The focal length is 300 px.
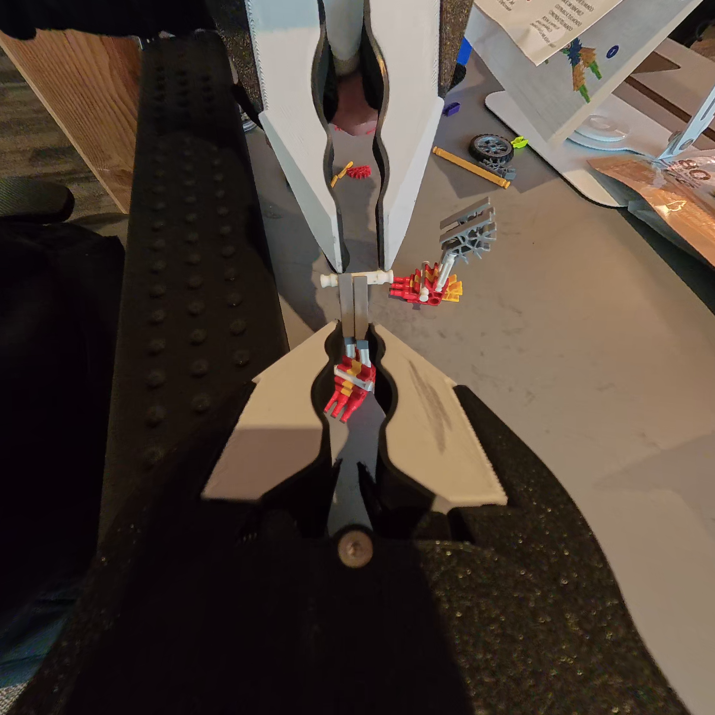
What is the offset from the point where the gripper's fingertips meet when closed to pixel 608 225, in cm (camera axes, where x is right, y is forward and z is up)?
(22.1, 11.3, 10.2)

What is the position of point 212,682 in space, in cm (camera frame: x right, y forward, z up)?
(-1.8, 3.8, -4.1)

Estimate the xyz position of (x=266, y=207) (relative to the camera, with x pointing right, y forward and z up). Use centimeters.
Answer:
(-8.1, 26.6, 13.3)

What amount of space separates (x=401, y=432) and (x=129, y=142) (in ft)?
3.049

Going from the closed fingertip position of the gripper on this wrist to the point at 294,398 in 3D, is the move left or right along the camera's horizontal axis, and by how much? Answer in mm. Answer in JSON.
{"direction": "left", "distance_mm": 19}

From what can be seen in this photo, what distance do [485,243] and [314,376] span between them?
13.4cm

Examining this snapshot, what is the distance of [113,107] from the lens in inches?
24.07

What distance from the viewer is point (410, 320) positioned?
0.213 meters

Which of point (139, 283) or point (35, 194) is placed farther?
point (35, 194)

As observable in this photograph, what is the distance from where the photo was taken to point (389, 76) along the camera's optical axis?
0.354 ft

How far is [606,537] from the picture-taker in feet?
0.498

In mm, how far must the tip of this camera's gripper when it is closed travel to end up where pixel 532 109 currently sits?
269

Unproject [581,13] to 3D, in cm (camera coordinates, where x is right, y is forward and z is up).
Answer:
(13.1, 17.5, 20.1)

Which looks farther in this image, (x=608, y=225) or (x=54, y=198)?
(x=54, y=198)

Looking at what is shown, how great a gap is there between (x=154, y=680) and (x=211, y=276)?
0.201 m

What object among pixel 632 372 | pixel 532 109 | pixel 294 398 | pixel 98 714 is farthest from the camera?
pixel 532 109

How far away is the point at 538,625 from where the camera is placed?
0.043 metres

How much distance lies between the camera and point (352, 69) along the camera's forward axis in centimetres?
14.2

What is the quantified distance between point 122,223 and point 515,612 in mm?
542

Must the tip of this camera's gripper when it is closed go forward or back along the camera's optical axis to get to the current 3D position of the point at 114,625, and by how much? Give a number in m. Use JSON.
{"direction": "back", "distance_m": 0.107}

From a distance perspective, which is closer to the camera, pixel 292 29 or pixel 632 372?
pixel 292 29

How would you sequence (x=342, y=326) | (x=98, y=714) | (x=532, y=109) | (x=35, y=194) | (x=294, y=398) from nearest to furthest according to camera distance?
(x=98, y=714) < (x=294, y=398) < (x=342, y=326) < (x=532, y=109) < (x=35, y=194)

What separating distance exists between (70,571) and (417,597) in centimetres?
28.1

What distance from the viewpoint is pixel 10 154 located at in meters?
1.473

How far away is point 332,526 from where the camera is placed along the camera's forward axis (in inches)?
5.97

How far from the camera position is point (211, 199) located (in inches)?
9.28

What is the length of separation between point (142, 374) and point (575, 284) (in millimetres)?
303
